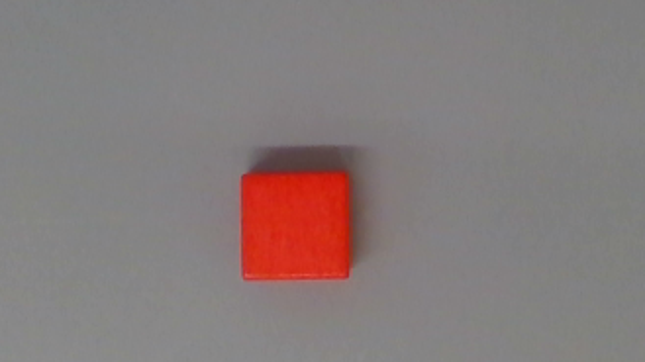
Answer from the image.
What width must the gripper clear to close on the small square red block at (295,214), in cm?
It measures about 4.3 centimeters.
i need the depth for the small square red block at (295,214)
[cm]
I'd say 48.8 centimeters.
